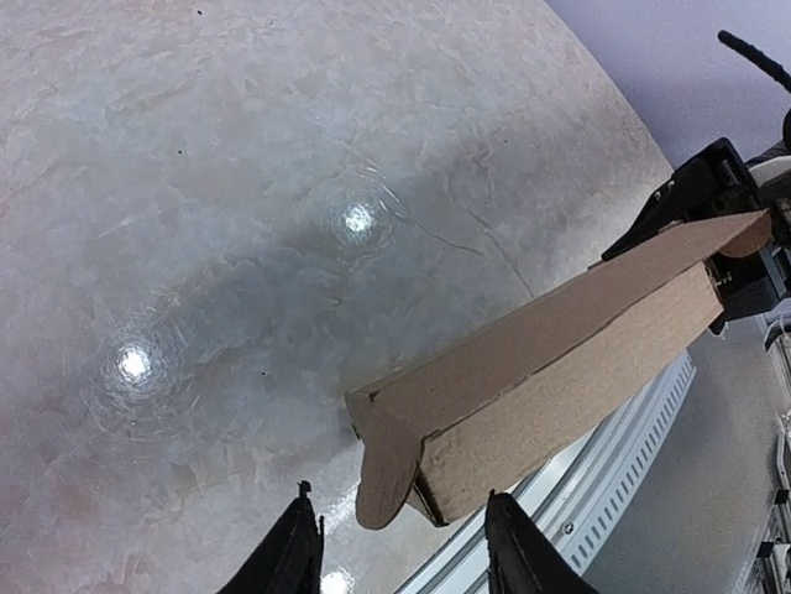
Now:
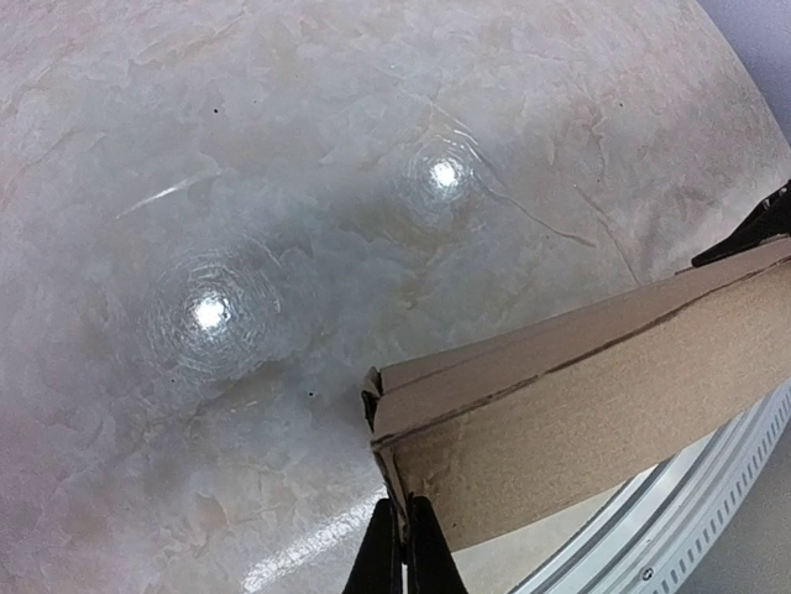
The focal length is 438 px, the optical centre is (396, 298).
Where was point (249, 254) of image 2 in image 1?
[210, 265]
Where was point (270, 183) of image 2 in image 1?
[224, 210]
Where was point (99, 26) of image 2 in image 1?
[77, 74]
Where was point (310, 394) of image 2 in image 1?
[263, 373]
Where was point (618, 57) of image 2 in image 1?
[505, 101]
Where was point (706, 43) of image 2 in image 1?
[589, 83]
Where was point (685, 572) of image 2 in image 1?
[606, 529]
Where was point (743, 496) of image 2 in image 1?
[649, 463]
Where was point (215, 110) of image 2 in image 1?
[179, 151]
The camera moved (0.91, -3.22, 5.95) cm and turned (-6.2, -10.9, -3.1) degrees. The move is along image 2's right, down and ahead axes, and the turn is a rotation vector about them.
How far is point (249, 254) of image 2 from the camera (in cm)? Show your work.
Match in image 1: (210, 265)
Lens distortion: too large to triangulate
Depth by eye: about 20.7 cm
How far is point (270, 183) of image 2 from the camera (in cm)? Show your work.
Match in image 1: (224, 210)
Lens distortion: too large to triangulate
Depth by eye: about 21.4 cm
